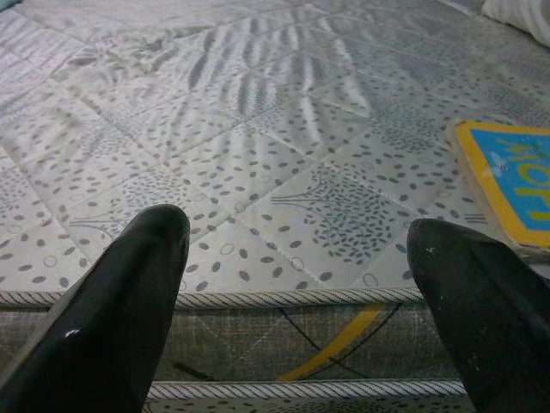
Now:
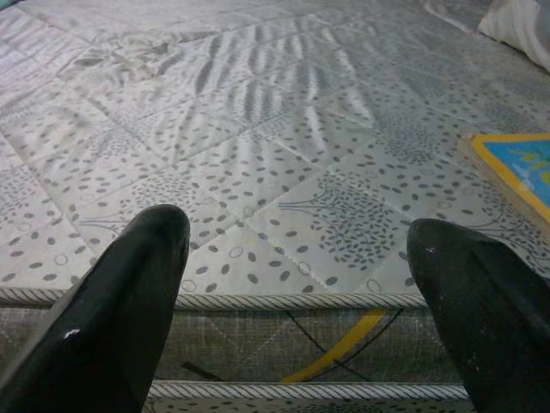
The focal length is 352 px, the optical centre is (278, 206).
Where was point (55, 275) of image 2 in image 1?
[44, 277]
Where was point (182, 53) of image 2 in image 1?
[176, 49]
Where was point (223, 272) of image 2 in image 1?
[214, 270]
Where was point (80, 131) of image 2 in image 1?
[72, 131]
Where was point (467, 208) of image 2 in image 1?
[467, 196]
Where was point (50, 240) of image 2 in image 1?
[39, 242]
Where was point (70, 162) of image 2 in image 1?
[61, 162]
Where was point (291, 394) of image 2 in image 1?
[286, 393]
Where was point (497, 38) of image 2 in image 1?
[501, 19]
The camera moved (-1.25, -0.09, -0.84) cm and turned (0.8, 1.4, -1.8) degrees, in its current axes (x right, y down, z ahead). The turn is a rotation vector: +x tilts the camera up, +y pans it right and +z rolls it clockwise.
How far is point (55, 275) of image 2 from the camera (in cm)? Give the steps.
In image 1: (44, 277)
Lens distortion: small
Without the rotation = (44, 277) rotated by (-0.8, -1.4, 1.8) degrees = (28, 276)
Disparity in x = 28 - 55 = -27 px
Pixels from centre = 28 - 278 = -250 px
Depth = (focal length * move right - pixels from centre * move ahead) / disparity = (352 * (-1.25) - (-250) * (-0.84)) / (-27) = (-440 - 210) / (-27) = -650 / (-27) = 24.1 cm
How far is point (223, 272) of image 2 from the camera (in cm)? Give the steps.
In image 1: (214, 270)
Lens distortion: small
Without the rotation = (214, 270) rotated by (-0.8, -1.4, 1.8) degrees = (203, 273)
Disparity in x = 203 - 223 = -20 px
Pixels from centre = 203 - 278 = -75 px
Depth = (focal length * move right - pixels from centre * move ahead) / disparity = (352 * (-1.25) - (-75) * (-0.84)) / (-20) = (-440 - 63) / (-20) = -503 / (-20) = 25.1 cm
